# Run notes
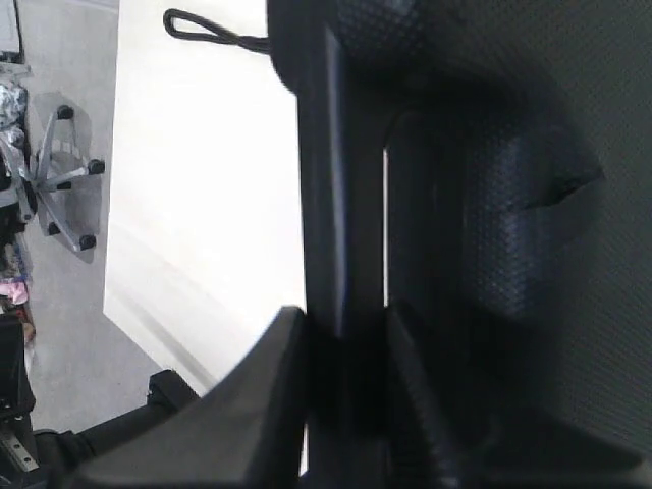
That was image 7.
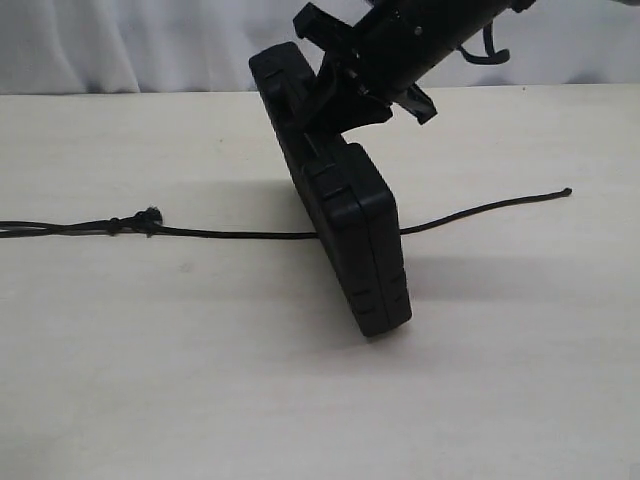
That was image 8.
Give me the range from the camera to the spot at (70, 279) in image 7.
Roughly 216.9 cm.
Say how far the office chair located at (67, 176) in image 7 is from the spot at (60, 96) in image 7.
Roughly 32.4 cm.
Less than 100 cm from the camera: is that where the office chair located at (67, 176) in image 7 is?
No.
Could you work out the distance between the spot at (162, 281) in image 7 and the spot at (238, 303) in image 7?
Roughly 13.0 cm.
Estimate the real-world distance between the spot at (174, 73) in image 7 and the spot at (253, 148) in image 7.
Roughly 13.1 cm.
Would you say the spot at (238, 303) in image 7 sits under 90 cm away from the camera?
Yes.
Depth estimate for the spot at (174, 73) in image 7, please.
Roughly 48.4 cm.
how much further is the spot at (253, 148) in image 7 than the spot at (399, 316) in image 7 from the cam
Roughly 32.6 cm.
